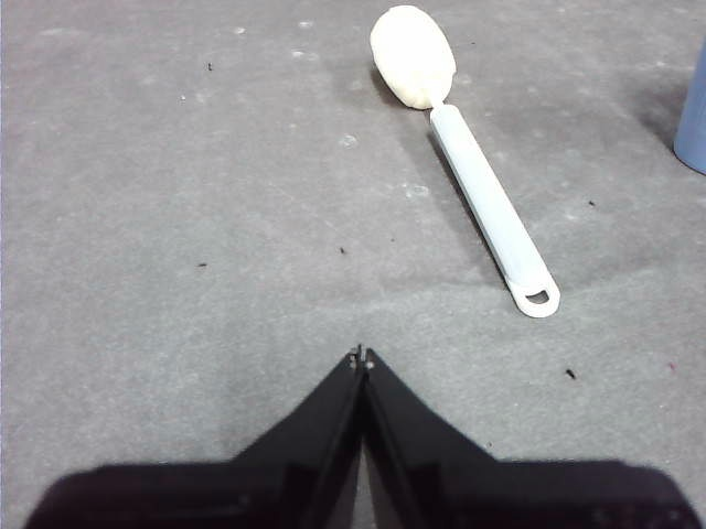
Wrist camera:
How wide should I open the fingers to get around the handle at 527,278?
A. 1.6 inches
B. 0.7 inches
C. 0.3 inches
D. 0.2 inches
B
